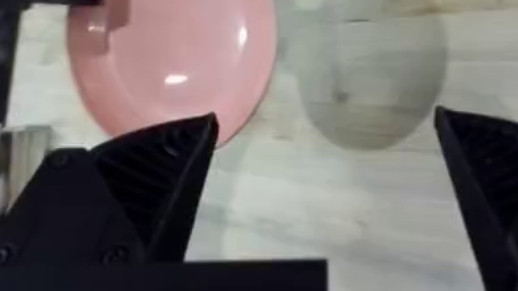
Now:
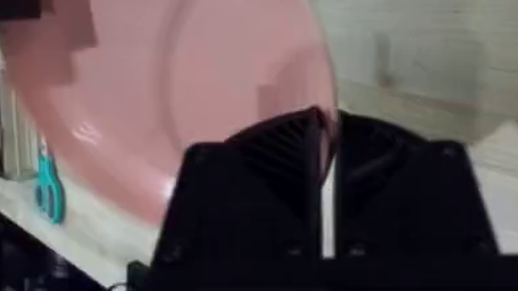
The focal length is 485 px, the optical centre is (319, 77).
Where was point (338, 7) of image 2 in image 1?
[303, 46]
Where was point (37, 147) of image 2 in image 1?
hidden
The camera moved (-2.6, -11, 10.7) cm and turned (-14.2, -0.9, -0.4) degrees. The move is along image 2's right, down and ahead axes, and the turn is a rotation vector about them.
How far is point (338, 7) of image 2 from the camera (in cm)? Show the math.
In image 1: (303, 46)
Lens distortion: small
Corrected for the turn = (303, 46) rotated by (14.2, 0.9, 0.4) degrees = (311, -79)
Shift in y = -79 - 7 = -86 px
Pixels from centre = -79 - 77 = -156 px
Depth = (focal length · move down - pixels from centre · move ahead) / shift = (485 · (-11) - (-156) · 10.7) / (-86) = (-5335 - (-1669.2)) / (-86) = -3665.8 / (-86) = 42.6 cm
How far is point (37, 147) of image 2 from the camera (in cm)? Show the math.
In image 1: hidden, so can't triangulate
Estimated depth ≈ 76.9 cm
